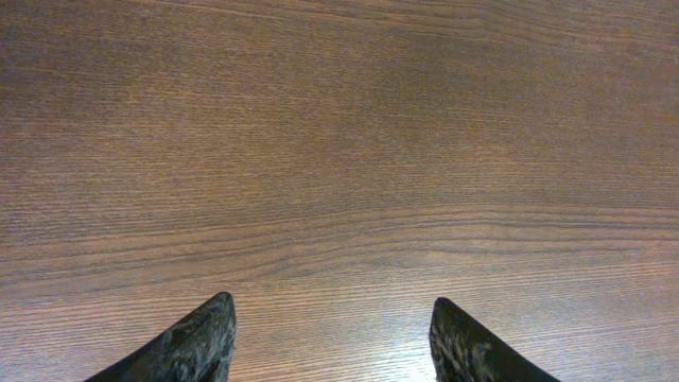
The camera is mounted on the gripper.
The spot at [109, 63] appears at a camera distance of 20 cm.
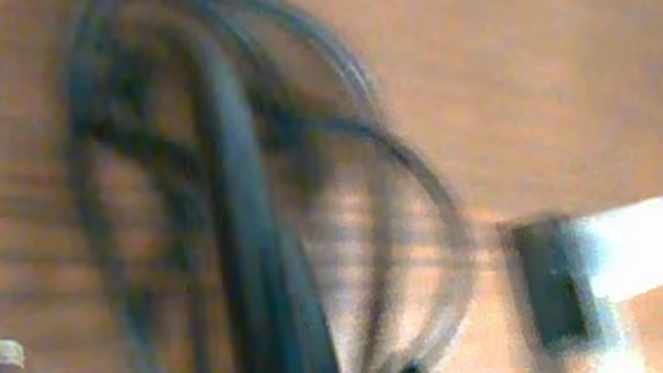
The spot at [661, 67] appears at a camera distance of 54 cm.
